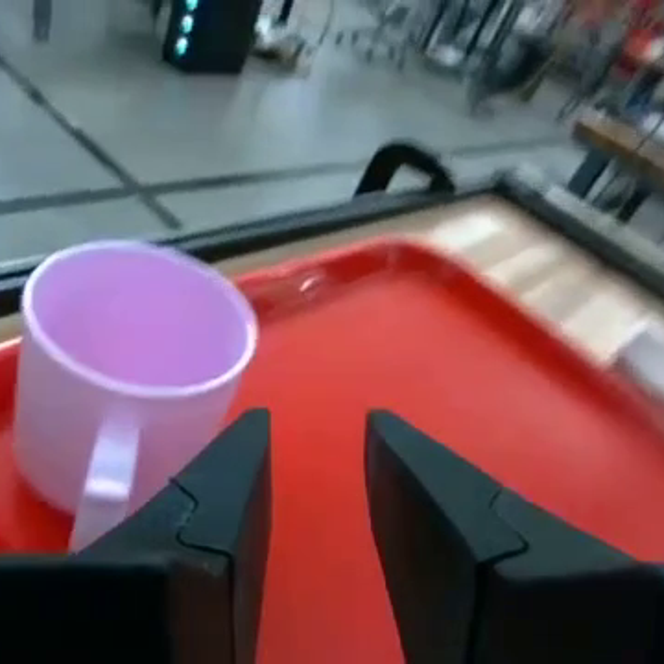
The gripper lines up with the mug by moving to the left.
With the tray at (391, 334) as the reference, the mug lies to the left in the picture.
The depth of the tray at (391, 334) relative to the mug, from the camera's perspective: farther.
